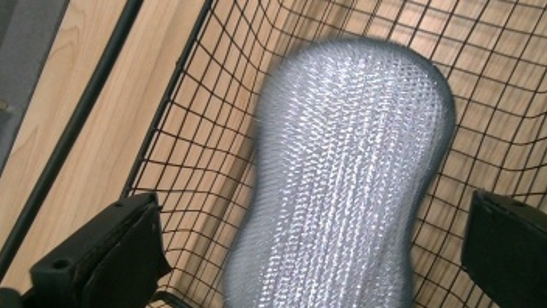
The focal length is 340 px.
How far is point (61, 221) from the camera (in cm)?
24.8
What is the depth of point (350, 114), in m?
0.163
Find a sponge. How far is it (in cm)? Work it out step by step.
Pixel: (342, 210)
Edges: (257, 188), (413, 224)
Span in the image = √((413 - 257)² + (224 - 188)²) = 160 px
True span ≈ 7.7 cm
Distance from the camera = focal length · true span / span in the image = 340 · 7.7 / 160 = 16.4 cm
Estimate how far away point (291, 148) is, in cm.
17.0
